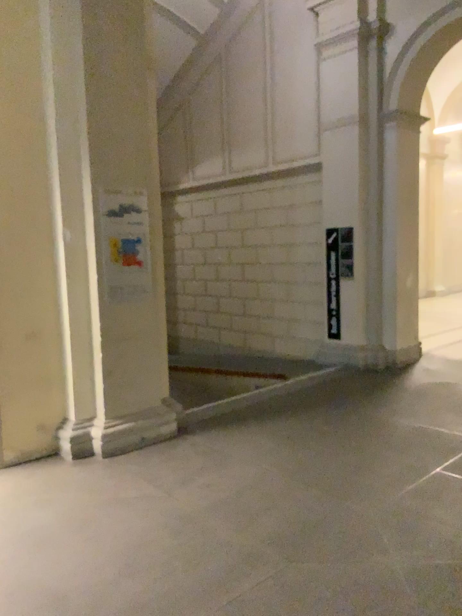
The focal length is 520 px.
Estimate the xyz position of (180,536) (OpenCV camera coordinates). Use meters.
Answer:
(-0.28, 1.26, 2.83)

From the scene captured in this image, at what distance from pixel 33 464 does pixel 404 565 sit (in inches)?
106

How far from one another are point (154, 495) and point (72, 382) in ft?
4.26

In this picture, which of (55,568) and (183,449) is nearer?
(55,568)

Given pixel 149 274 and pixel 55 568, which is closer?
pixel 55 568

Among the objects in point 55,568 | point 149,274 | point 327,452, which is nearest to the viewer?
point 55,568

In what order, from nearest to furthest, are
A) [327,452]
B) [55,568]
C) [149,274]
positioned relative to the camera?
1. [55,568]
2. [327,452]
3. [149,274]

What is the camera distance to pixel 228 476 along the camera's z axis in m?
3.56

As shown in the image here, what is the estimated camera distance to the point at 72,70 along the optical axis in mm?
3803

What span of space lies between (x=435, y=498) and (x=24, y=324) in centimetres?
310

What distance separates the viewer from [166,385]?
457 centimetres

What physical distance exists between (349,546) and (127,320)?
2.36 metres

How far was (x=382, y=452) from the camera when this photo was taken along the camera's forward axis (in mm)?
3879

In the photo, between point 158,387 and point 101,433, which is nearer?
point 101,433

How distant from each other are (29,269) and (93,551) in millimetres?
2131

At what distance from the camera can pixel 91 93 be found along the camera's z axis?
12.8 ft

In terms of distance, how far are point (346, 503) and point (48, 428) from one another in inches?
92.5

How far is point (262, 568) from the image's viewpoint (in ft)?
8.34

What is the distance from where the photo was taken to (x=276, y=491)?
3.32m

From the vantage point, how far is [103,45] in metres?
3.93

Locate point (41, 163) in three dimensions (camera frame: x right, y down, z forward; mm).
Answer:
(-1439, -1074, 3910)

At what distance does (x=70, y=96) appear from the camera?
3.84 metres

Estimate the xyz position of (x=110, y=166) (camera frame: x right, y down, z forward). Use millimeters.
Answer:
(-942, -1088, 4031)
